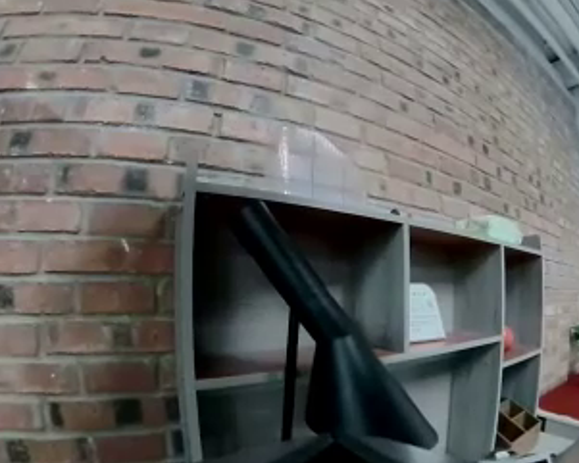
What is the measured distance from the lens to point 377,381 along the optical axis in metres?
0.26

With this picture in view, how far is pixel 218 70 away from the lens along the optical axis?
1.730ft

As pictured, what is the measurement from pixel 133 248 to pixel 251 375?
0.867 ft

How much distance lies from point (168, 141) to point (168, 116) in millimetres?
47

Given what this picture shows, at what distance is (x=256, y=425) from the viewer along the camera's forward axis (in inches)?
16.42

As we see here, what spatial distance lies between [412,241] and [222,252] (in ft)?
1.23

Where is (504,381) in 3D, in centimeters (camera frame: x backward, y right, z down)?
(-65.0, 64.6, 43.0)

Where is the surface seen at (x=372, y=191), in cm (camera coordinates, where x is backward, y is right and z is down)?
(-60.7, 17.3, -8.9)

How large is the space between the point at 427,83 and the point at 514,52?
3.197 ft

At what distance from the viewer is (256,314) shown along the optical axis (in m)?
0.46

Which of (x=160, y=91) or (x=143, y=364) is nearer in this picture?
(x=143, y=364)

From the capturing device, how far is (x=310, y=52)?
616mm

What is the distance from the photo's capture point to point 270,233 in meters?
0.30

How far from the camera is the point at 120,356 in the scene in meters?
0.38

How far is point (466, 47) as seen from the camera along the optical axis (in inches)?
36.31

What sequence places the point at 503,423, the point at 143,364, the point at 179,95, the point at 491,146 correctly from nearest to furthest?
the point at 143,364, the point at 179,95, the point at 503,423, the point at 491,146

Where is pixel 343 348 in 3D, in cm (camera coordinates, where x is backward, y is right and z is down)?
(-27.0, 5.3, 11.7)

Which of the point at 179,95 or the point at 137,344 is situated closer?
the point at 137,344

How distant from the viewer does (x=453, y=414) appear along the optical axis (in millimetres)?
564

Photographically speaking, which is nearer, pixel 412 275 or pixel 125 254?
pixel 125 254

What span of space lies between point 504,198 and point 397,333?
0.75 m

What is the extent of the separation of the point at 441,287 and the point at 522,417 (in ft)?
1.57

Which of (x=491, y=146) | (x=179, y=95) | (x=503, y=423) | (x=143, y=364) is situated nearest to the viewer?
(x=143, y=364)
